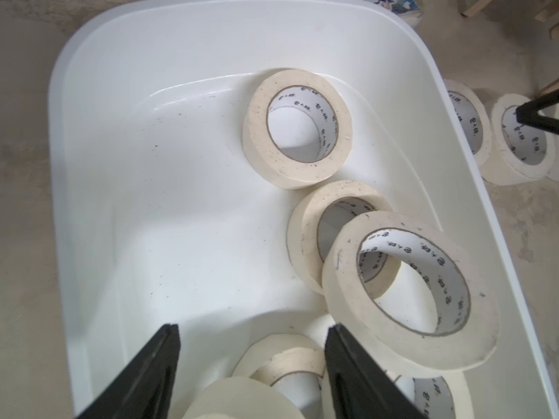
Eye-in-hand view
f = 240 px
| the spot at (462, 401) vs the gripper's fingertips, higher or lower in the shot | lower |
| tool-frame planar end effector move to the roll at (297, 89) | right: 4 cm, up: 8 cm |
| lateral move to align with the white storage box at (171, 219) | left: 8 cm |
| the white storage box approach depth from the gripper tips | 13 cm |
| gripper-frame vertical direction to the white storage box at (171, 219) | down |
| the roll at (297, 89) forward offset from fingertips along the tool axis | 21 cm |
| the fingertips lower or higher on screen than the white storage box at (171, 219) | lower |
